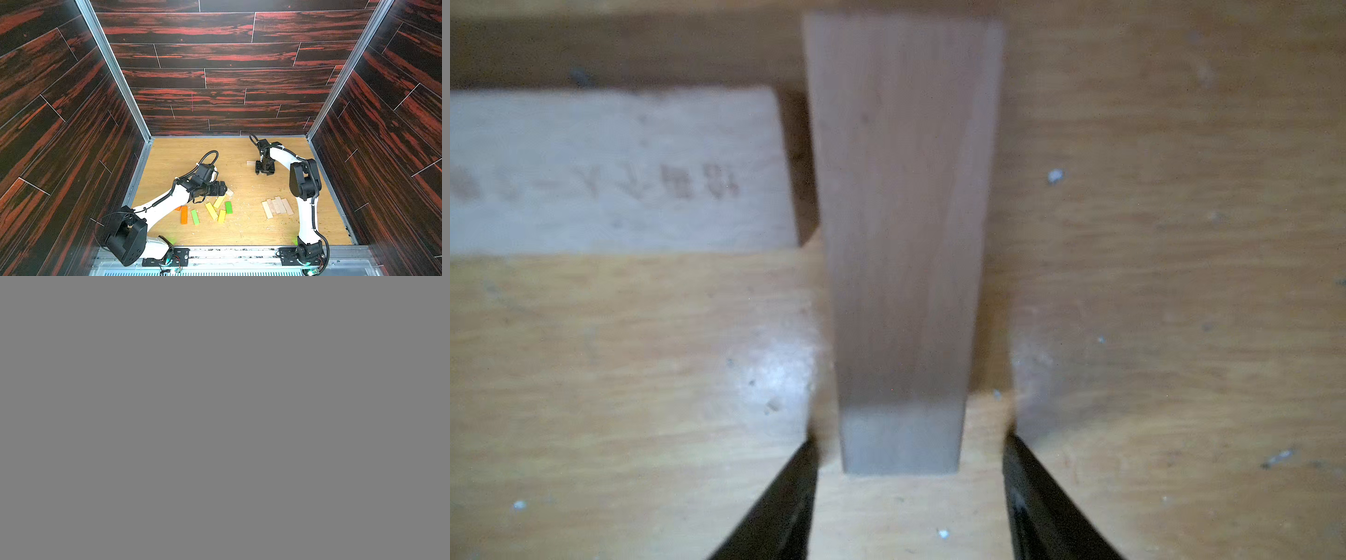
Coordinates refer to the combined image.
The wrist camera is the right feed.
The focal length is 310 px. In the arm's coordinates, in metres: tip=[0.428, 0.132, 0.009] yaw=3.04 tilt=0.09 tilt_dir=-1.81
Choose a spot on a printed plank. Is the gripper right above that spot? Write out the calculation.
Printed plank: at (614, 169)
Where the gripper would land: (901, 457)
Error right in the picture ≈ -0.047 m
Error up in the picture ≈ 0.079 m
Picture right, in the arm's axes = (cos(yaw), sin(yaw)) = (cos(3.04), sin(3.04)) = (-0.995, 0.101)
Picture up, in the arm's axes = (-sin(yaw), cos(yaw)) = (-0.101, -0.995)
Move = error right × picture right + error up × picture up = -0.047 × (-0.995, 0.101) + 0.079 × (-0.101, -0.995) = (0.039, -0.083) m
Target = tip + move = (0.428, 0.132) + (0.039, -0.083) = (0.467, 0.049) m
Length of the move = √(0.039² + (-0.083)²) = 0.092 m
Lined up (within 0.02 m)? 0.092 ≥ 0.02, so no
